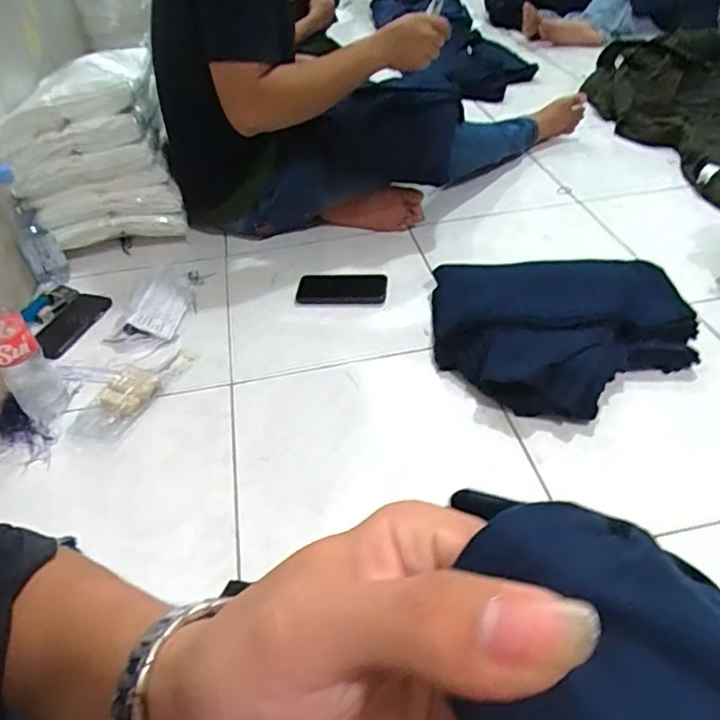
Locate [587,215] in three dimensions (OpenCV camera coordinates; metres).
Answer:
(0.488, -0.310, 1.228)

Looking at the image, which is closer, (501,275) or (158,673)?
(158,673)

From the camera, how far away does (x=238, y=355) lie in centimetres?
96.5

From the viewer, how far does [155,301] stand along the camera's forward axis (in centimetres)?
99.9

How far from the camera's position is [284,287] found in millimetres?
1090

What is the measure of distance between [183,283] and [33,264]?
0.900 ft

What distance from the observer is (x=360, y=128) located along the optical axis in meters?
1.09

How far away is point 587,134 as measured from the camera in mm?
1489

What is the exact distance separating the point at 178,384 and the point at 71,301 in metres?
0.31

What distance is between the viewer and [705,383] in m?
0.85

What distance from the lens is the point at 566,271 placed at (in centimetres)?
101.1

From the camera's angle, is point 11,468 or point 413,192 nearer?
point 11,468

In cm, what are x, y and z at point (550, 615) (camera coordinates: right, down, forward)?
(3.6, 4.8, 10.8)

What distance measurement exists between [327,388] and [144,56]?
0.87 metres

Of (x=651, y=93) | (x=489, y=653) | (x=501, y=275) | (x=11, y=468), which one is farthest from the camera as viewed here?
(x=651, y=93)

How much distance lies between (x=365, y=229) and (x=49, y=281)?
2.072 feet

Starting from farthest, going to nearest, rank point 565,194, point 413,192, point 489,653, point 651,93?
1. point 651,93
2. point 565,194
3. point 413,192
4. point 489,653

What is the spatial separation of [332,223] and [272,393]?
18.69 inches

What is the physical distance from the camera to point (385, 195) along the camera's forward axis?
116.3 centimetres

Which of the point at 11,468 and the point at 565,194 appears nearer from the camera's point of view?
the point at 11,468

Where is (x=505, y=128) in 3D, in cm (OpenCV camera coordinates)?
(34.8, -55.3, 136.7)

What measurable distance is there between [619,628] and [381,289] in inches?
38.82

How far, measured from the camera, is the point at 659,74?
5.093 feet
